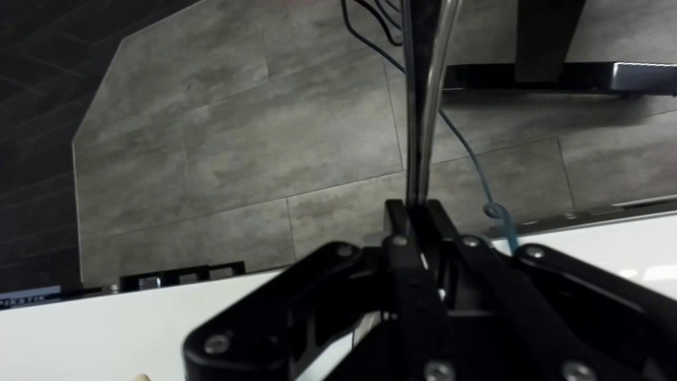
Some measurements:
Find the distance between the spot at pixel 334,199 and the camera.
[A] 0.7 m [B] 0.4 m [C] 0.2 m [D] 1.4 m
D
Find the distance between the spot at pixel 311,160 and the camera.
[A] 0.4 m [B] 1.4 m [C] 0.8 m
B
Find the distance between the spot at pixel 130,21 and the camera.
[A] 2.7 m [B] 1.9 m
B
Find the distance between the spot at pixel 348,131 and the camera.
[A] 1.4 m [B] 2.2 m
A
